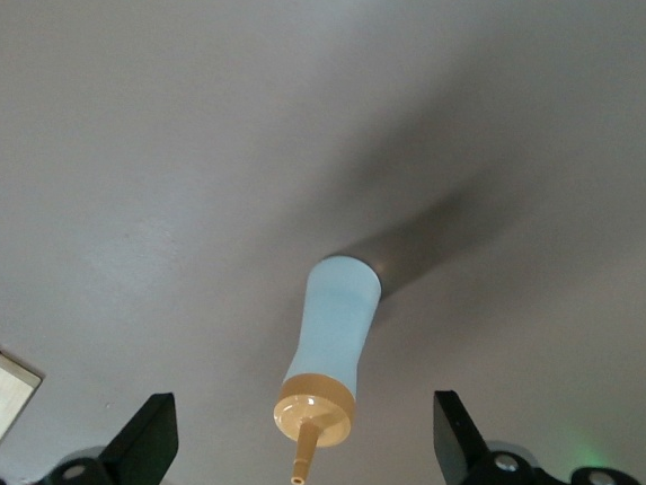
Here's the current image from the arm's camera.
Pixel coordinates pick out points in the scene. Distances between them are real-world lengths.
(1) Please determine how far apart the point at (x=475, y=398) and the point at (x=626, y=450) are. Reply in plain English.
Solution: Roughly 178 millimeters.
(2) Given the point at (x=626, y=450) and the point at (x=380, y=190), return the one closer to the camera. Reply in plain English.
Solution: Closer: the point at (x=380, y=190)
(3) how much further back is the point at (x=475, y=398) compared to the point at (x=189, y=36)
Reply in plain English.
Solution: 137 millimeters behind.
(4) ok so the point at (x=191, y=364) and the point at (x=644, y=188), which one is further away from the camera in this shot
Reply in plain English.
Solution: It's the point at (x=191, y=364).
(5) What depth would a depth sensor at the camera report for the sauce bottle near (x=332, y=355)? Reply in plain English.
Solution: Approximately 322 millimeters.
